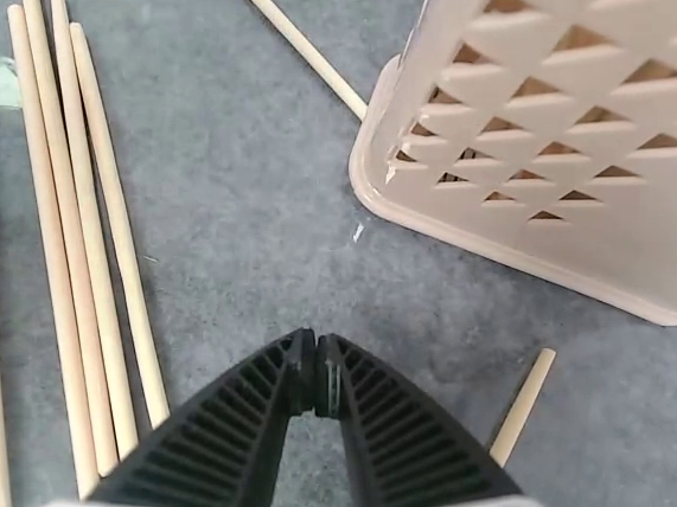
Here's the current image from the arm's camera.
Which one is more in the foreground, the beige lattice plastic basket near (561, 129) or the spot at (455, 390)? Format: JSON
Answer: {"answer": "beige lattice plastic basket near (561, 129)"}
What distance is the spot at (78, 400) from the camera at? Measure in cm. Roughly is fine. Format: JSON
Answer: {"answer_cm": 16}
Identify whichever of the spot at (45, 187) and the spot at (307, 30) lies farther from the camera. Format: JSON
Answer: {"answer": "spot at (307, 30)"}
How far does the camera sit from the spot at (46, 387)? Measure in cm. Roughly is fine. Format: JSON
Answer: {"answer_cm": 16}
Is the spot at (285, 399) nearer the camera than the spot at (132, 159) is? Format: JSON
Answer: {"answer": true}
How far apart are the beige lattice plastic basket near (561, 129) and the spot at (46, 387) in real space, point to point? Measure in cm. Roughly is fine. Format: JSON
Answer: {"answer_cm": 16}
